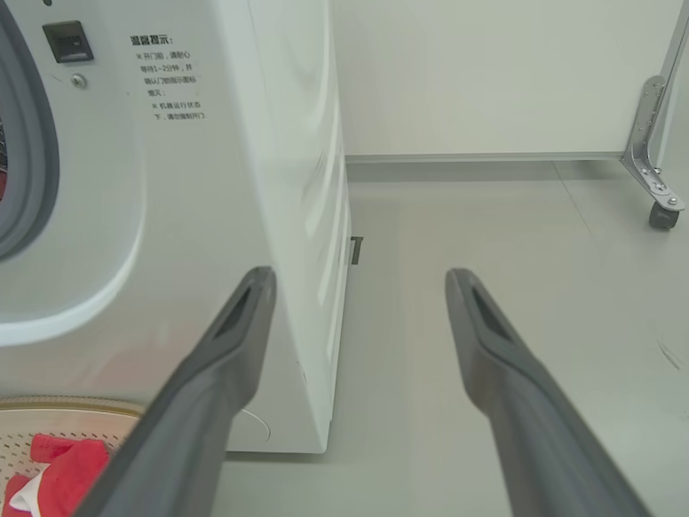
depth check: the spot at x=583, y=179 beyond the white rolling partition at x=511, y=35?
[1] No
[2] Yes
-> [2] Yes
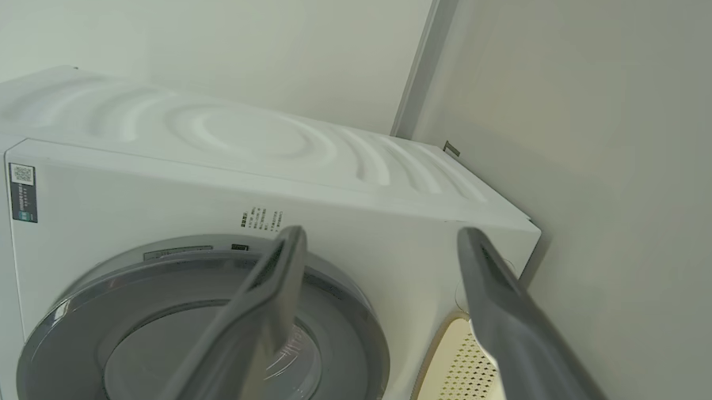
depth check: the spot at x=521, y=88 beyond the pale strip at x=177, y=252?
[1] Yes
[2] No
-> [1] Yes
